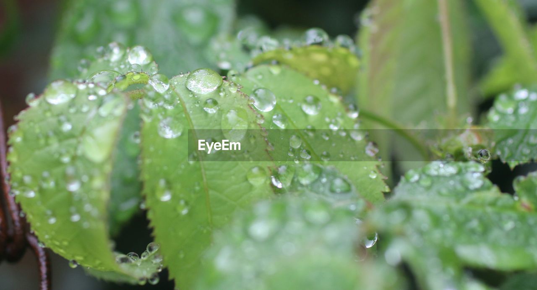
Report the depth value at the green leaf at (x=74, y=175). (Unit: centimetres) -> The green leaf at (x=74, y=175) sits about 7.7 centimetres away.
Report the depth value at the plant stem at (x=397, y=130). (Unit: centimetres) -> The plant stem at (x=397, y=130) sits about 12.3 centimetres away.
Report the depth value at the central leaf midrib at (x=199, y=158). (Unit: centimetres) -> The central leaf midrib at (x=199, y=158) sits about 8.7 centimetres away.
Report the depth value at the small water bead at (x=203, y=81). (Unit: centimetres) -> The small water bead at (x=203, y=81) sits about 9.1 centimetres away.
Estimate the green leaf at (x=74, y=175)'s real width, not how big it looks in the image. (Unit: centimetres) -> Just about 1.6 centimetres.
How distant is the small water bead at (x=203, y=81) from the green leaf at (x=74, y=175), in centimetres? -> Close to 2.3 centimetres.
